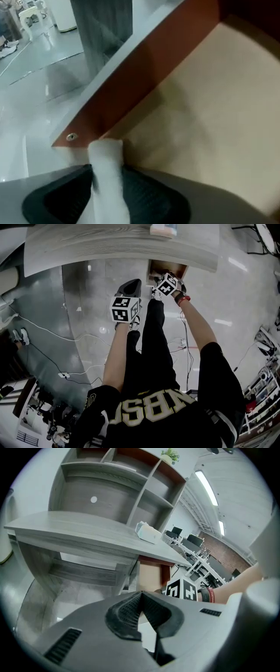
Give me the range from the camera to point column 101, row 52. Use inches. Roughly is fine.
24 inches
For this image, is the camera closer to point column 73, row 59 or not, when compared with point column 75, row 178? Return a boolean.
false
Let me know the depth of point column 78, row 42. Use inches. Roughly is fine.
28 inches
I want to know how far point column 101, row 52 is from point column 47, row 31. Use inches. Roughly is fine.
51 inches
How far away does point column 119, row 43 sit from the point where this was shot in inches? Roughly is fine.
24 inches
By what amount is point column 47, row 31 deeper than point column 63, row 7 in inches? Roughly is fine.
11 inches
